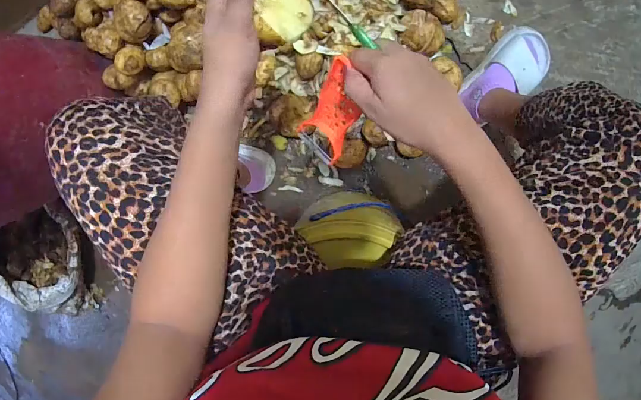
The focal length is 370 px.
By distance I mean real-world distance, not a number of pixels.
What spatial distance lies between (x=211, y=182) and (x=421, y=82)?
18.9 cm

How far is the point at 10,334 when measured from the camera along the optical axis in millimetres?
965

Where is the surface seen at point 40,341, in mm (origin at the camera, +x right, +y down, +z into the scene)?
(-975, 500, 952)

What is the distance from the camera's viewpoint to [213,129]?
0.282m

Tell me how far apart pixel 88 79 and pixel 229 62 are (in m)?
0.506

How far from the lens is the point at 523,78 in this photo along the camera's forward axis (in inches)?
22.77

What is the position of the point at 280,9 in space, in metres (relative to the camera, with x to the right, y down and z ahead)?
(-0.027, -0.170, 0.295)

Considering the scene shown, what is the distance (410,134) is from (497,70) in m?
0.441

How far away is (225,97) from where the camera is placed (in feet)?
0.906

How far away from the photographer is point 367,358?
225 millimetres

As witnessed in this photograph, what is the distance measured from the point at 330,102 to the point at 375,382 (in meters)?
0.262

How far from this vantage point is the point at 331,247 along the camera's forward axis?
0.491 m

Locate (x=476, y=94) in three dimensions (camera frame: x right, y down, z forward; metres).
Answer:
(0.284, -0.187, 0.595)

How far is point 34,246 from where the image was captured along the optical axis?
774 mm

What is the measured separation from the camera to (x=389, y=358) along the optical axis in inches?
8.83

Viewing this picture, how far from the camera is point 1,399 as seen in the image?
1.077 m
